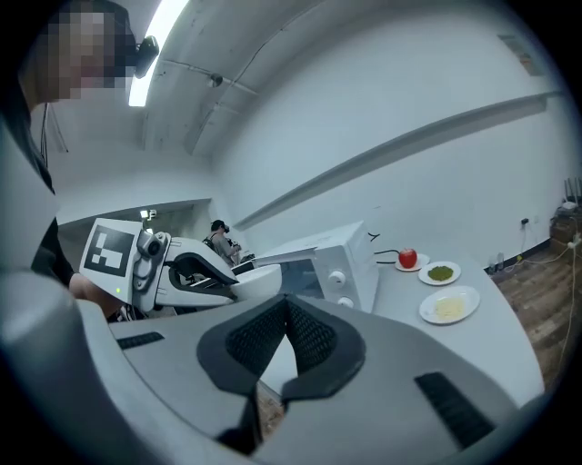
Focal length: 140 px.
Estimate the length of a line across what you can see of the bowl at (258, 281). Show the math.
Physical span ≈ 6.9 cm
Edge pixels: (234, 294), (281, 277)
Span in pixels = √((281 − 234)² + (294 − 277)²) = 50 px
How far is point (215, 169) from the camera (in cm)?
248.4
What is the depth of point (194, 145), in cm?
203.1
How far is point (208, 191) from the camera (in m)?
2.413
